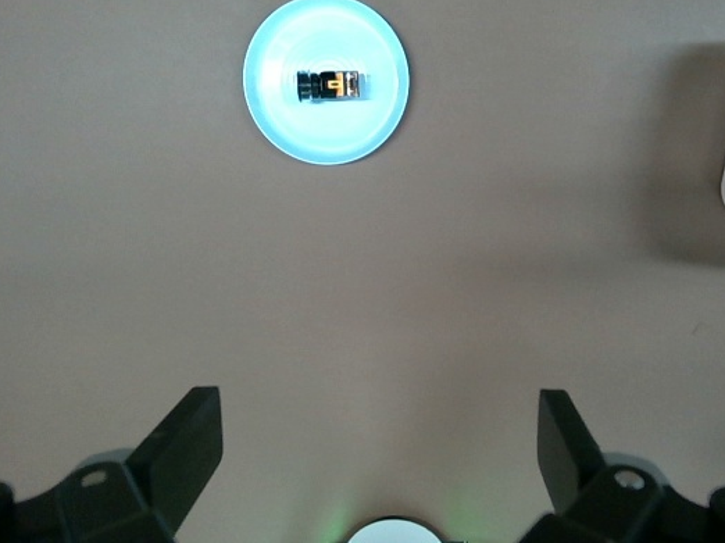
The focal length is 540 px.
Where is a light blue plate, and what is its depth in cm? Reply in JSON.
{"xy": [318, 32], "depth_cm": 59.8}
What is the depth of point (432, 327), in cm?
67.0
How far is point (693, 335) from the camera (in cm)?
66.6
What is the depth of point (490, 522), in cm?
72.3
